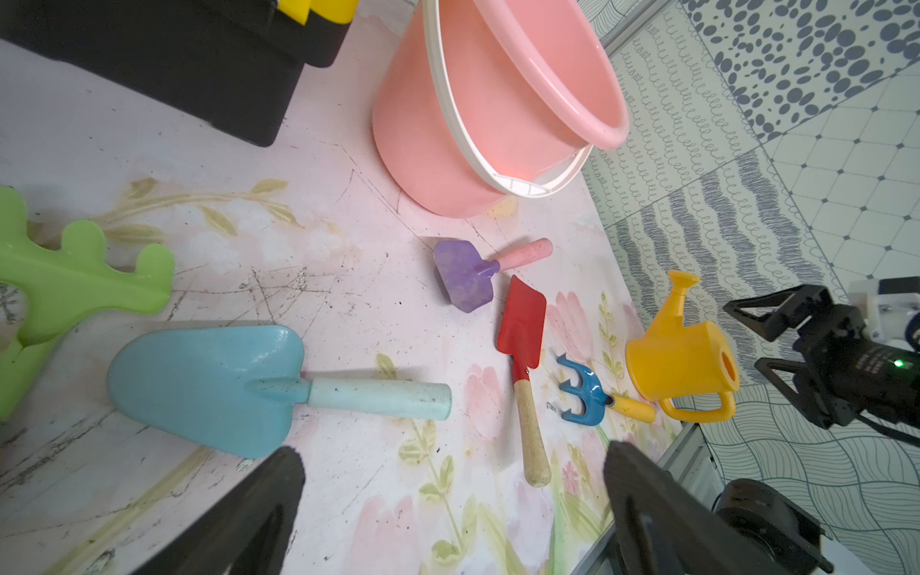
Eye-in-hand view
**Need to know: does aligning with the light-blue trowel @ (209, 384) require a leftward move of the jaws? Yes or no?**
yes

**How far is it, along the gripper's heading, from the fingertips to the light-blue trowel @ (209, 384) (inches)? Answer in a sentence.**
The forward offset of the light-blue trowel @ (209, 384) from the gripper's fingertips along the tool axis is 3.0 in.

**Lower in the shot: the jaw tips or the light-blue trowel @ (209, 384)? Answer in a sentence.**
The jaw tips are lower in the shot.

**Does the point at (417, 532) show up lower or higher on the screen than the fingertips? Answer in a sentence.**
The point at (417, 532) is lower in the picture.

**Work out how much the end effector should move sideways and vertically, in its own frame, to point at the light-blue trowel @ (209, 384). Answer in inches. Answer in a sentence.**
To line the gripper up with the light-blue trowel @ (209, 384) in its own frame, it should move 5.5 in left and 1.7 in down.

